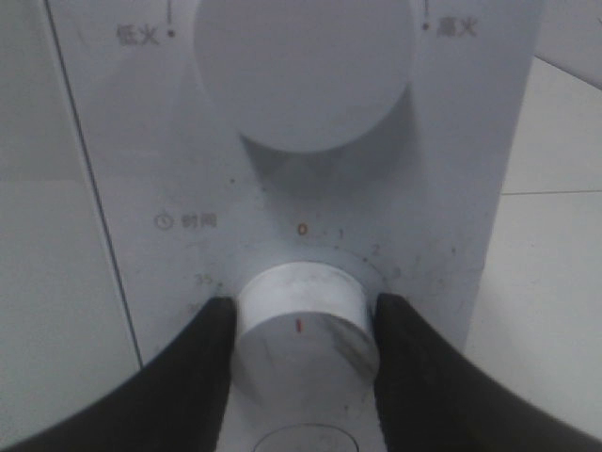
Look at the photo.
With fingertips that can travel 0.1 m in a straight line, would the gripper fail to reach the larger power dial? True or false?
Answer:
False.
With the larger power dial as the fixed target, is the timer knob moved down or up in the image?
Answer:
Up.
